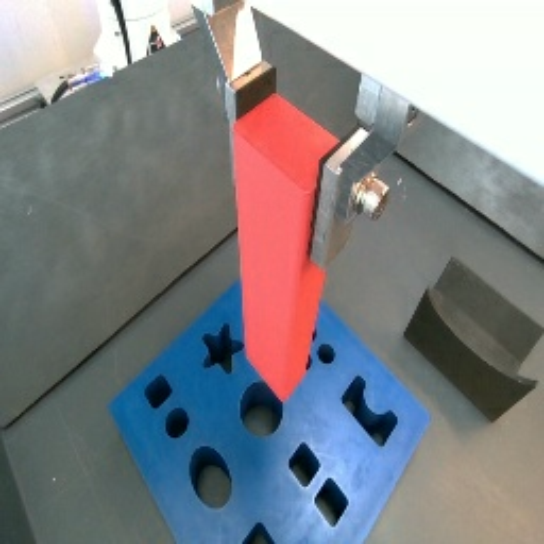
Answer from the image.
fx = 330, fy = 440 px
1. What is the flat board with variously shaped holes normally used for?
Fitting matching shaped pieces into its holes
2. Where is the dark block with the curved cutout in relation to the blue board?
The dark block is on the grey surface to the right of the blue board.
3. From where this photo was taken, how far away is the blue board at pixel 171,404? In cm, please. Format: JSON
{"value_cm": 32.7}
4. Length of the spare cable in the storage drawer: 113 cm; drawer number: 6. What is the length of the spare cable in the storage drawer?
113 cm
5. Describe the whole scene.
A metal gripper holds a long red block above a blue board that has holes of different shapes, including a star and several round ones. A dark block with a curved cutout rests on the grey surface to the right. Dark grey panels stand behind the work area, and some white equipment is partly visible in the top left.
